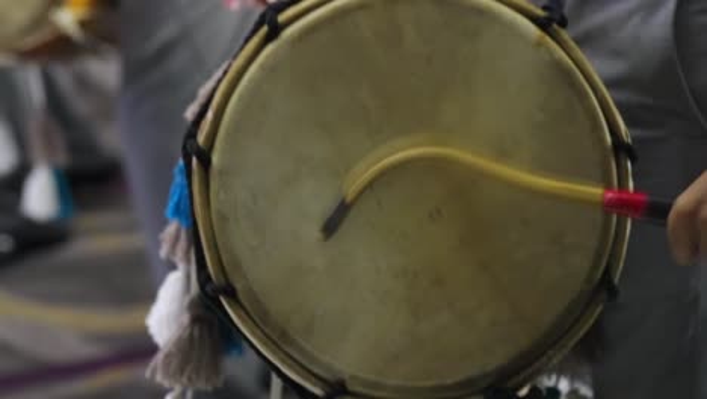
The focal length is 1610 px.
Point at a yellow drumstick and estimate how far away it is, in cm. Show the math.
Pixel: (497, 173)
Endpoints: (349, 179), (669, 203)
Size in pixels = sqrt((669 - 349)**2 + (203 - 179)**2) = 321 px
True size ~ 27.0 cm
Depth = focal length * true size / size in pixels = 1610 * 27.0 / 321 = 135.4 cm
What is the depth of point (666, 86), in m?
1.490
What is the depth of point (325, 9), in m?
1.361
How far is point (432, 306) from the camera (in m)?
1.419
